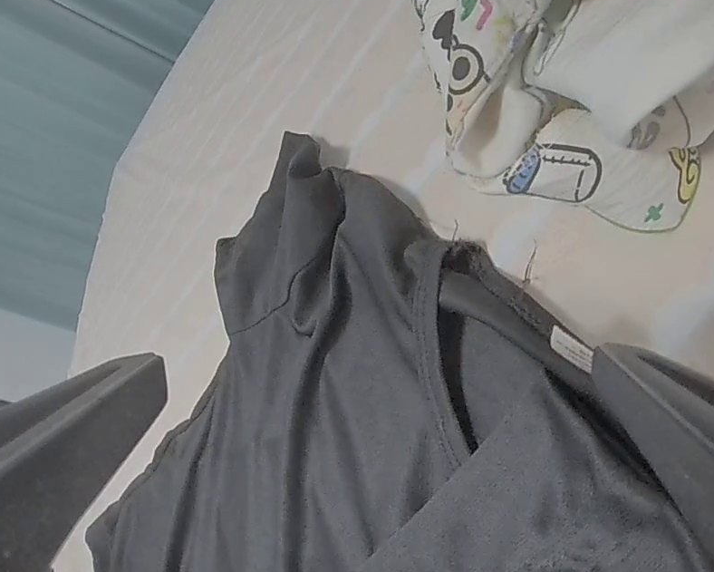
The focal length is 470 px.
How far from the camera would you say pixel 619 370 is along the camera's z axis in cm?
8.7

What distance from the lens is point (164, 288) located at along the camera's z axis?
57.2 centimetres

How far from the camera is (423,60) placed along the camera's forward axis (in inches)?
11.35

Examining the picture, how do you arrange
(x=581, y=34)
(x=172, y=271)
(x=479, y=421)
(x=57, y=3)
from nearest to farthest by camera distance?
(x=581, y=34)
(x=479, y=421)
(x=172, y=271)
(x=57, y=3)

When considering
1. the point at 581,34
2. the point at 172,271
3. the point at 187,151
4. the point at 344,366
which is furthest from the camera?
the point at 187,151

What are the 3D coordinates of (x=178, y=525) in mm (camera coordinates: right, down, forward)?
(-134, 190, 354)

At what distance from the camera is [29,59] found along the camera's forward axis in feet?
4.379

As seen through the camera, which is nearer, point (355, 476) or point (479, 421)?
point (479, 421)

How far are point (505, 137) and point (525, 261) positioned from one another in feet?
0.225

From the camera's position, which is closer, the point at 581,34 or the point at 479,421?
the point at 581,34

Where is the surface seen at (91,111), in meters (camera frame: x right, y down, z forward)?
(-1.020, -0.597, 1.552)

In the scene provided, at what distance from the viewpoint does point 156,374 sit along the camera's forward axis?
9.8 centimetres

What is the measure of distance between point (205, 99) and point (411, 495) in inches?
27.58

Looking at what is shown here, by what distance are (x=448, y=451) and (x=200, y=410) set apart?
249 millimetres

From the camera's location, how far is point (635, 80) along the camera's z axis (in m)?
0.094

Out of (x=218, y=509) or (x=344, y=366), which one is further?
(x=218, y=509)

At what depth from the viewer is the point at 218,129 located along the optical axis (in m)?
0.601

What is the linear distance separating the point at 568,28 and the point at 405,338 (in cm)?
14.9

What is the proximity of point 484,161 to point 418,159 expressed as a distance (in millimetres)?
118

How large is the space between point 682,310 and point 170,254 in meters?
0.566

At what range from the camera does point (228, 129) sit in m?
0.562

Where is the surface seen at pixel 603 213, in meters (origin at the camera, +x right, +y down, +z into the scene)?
(0.086, -0.021, 0.153)

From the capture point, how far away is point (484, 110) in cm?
15.2
